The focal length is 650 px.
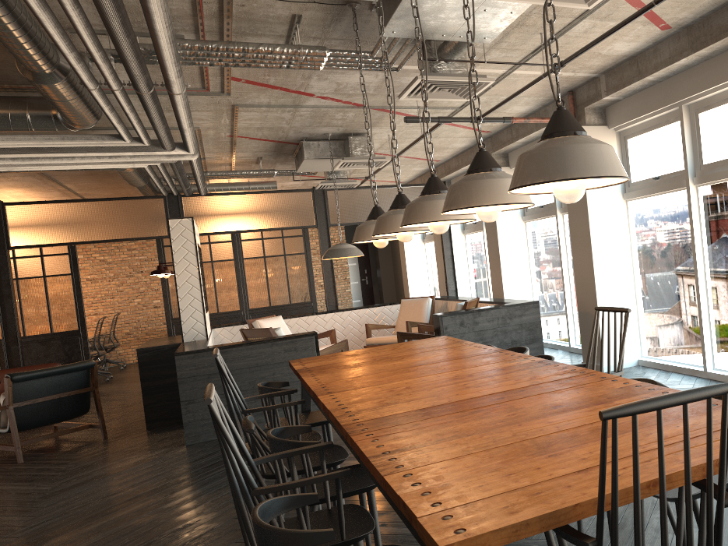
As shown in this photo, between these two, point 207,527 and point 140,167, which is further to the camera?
point 140,167

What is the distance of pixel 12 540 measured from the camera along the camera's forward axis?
15.4 feet

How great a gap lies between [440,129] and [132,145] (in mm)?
3514

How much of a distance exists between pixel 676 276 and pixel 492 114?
10.3ft

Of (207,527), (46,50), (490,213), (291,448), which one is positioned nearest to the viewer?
(490,213)

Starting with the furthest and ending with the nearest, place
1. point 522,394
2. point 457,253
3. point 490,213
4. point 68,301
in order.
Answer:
1. point 457,253
2. point 68,301
3. point 522,394
4. point 490,213

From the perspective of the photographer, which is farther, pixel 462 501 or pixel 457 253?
pixel 457 253

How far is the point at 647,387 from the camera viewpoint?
2.37 m

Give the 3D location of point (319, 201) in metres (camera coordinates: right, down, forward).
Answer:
(-0.64, -1.13, 10.94)

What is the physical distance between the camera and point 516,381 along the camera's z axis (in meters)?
2.93

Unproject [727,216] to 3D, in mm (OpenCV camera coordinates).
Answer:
(3136, -506, 5136)

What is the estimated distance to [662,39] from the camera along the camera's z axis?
201 inches

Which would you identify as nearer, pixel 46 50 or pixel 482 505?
pixel 482 505

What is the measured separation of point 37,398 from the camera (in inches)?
282

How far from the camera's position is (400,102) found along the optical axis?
23.3ft

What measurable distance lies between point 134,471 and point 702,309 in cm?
493

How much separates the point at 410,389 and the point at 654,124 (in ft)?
14.5

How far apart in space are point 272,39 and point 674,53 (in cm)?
318

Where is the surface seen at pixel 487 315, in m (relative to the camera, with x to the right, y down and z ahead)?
(1.30, 0.46, 6.99)

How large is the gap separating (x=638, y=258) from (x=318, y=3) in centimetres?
417

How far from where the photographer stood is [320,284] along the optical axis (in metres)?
15.7

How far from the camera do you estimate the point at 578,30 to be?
4.91 m

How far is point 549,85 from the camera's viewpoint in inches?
257
